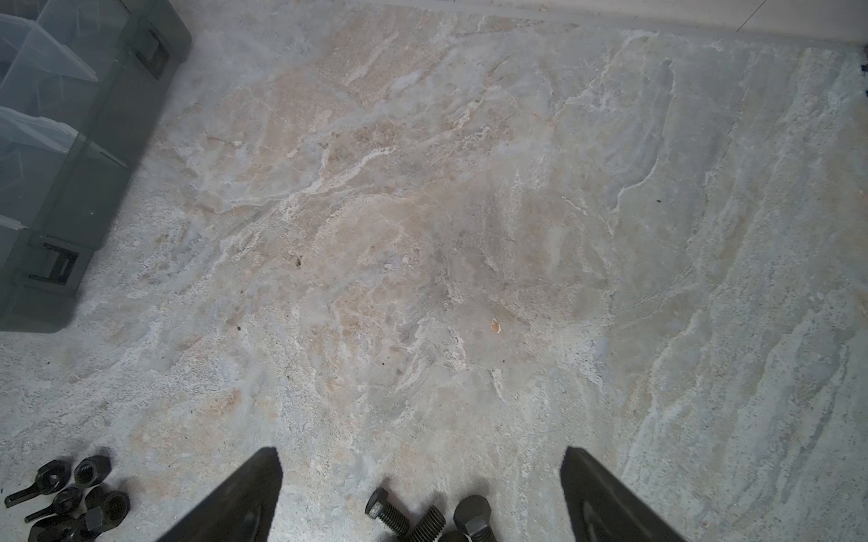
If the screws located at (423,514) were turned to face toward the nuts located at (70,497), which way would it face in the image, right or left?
left

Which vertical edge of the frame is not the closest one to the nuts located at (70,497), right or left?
right

